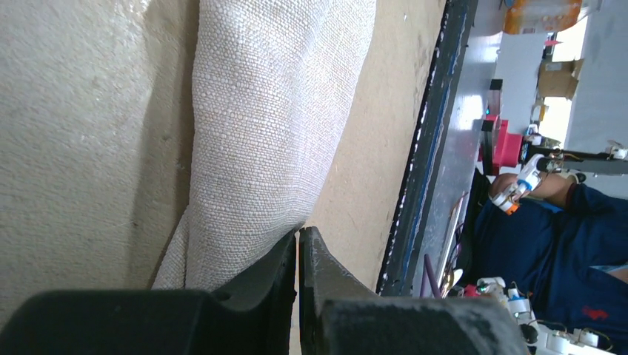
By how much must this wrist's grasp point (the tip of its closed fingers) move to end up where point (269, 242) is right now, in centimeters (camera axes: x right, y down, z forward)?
(-1.0, -0.3, -3.3)

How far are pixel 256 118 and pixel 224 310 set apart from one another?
0.220ft

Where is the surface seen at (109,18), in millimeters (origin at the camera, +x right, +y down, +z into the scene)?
(-50, -38, 75)

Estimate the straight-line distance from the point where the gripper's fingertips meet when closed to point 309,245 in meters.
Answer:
0.030

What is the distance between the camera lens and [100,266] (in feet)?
0.269

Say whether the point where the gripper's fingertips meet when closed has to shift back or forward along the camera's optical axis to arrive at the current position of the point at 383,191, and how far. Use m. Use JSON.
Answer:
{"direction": "forward", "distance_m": 0.119}

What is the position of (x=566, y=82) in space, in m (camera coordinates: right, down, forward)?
(1.860, -0.736, 2.359)

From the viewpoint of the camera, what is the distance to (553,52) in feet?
7.911

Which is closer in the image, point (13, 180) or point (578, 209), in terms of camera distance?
point (13, 180)

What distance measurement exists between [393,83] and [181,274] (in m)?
0.205

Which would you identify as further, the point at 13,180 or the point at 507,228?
the point at 507,228

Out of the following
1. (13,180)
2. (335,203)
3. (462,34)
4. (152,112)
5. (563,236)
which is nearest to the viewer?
(13,180)

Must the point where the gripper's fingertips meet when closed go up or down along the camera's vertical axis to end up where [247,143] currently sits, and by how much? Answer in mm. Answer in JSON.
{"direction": "up", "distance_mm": 36}

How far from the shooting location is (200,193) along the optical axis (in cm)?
9.8

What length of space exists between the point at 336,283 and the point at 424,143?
288mm

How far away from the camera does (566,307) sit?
3.157ft

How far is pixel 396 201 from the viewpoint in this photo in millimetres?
304

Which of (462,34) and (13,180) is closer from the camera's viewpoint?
(13,180)

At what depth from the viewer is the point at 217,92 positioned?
9.4 cm

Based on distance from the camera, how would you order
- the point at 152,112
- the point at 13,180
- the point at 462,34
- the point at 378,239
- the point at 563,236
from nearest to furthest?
the point at 13,180 → the point at 152,112 → the point at 378,239 → the point at 462,34 → the point at 563,236

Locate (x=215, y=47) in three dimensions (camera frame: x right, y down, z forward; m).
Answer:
(-0.030, -0.039, 0.092)

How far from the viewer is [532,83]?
7.760 feet

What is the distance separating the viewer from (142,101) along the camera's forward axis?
8.5 centimetres

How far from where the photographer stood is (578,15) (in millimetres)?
696

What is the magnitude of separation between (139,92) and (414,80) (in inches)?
10.03

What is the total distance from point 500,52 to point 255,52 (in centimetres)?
299.8

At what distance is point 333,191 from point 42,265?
137mm
